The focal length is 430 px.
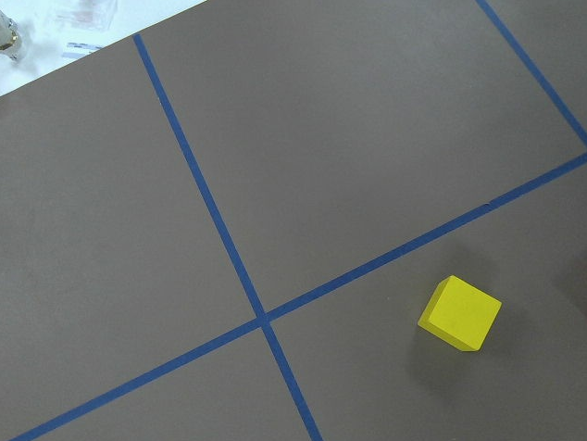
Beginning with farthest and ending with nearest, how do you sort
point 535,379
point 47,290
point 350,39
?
point 350,39 → point 47,290 → point 535,379

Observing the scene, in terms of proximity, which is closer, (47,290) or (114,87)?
(47,290)

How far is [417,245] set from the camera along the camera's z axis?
1.500 ft

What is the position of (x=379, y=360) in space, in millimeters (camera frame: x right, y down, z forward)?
(86, 141, 430)

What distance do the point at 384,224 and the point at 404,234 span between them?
23 millimetres

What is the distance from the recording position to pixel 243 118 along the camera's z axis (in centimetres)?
51.2

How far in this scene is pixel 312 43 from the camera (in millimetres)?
531

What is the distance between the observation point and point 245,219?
1.572ft

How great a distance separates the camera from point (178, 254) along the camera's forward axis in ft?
1.557

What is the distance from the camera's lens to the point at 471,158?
0.477m

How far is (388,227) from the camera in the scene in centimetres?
46.5

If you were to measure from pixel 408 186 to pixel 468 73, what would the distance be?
0.159 metres

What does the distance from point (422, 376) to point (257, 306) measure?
0.179 metres

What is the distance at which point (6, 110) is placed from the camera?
541 mm

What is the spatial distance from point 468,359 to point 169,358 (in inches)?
11.93

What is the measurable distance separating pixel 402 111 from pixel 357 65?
80mm

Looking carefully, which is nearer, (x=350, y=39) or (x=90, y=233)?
(x=90, y=233)

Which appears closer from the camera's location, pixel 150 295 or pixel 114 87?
pixel 150 295

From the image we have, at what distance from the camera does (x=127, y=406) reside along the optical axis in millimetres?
438

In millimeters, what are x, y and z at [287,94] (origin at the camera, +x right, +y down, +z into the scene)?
(-7, -151, 516)

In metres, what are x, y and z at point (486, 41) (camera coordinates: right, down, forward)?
(0.230, -0.214, 0.513)

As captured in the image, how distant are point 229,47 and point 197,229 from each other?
0.770 feet

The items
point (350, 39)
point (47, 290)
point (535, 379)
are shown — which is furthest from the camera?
point (350, 39)
